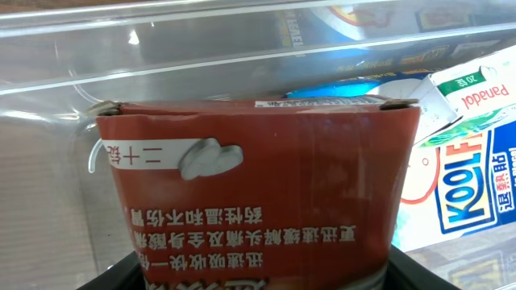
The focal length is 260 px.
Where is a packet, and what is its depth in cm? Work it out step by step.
Position in the image: (259, 181)
Endpoints: (120, 199), (400, 191)
Apparent size = sqrt((400 - 120)^2 + (199 - 191)^2) = 280 px
True size: about 6.4 cm
Depth = focal length * true size / apparent size = 260 * 6.4 / 280 = 5.9 cm
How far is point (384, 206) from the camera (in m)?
0.06
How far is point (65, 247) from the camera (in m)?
0.14
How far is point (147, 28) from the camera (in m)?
0.15
